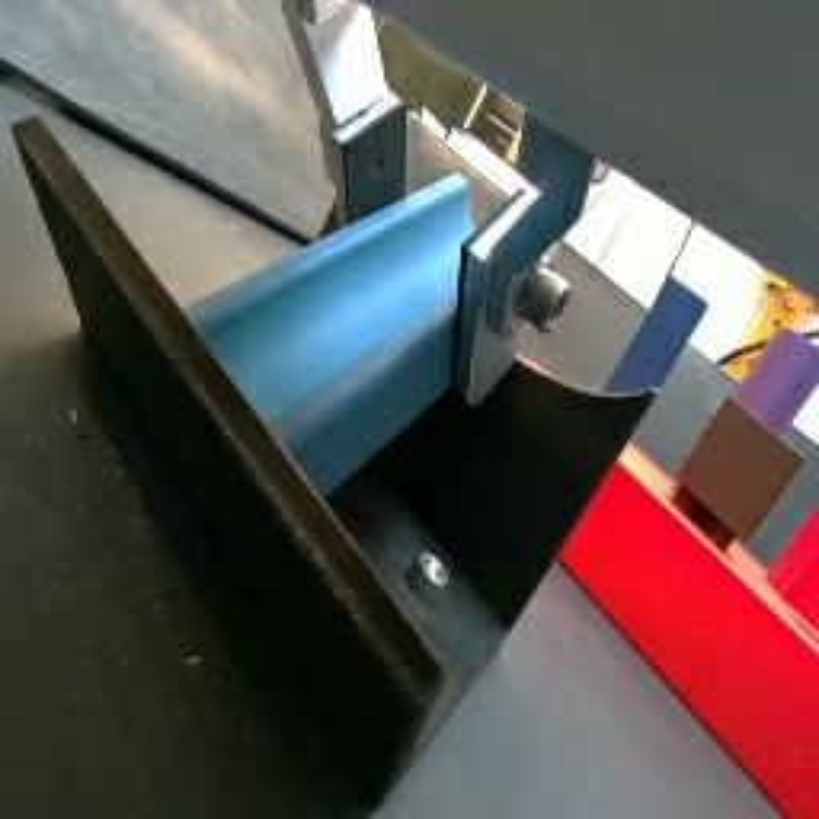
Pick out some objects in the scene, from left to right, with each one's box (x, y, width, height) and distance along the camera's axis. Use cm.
red block: [560, 448, 259, 371]; 22.5 cm
brown block: [678, 400, 125, 141]; 24.7 cm
purple cylinder: [733, 326, 86, 109]; 29.3 cm
red block: [768, 509, 51, 121]; 29.2 cm

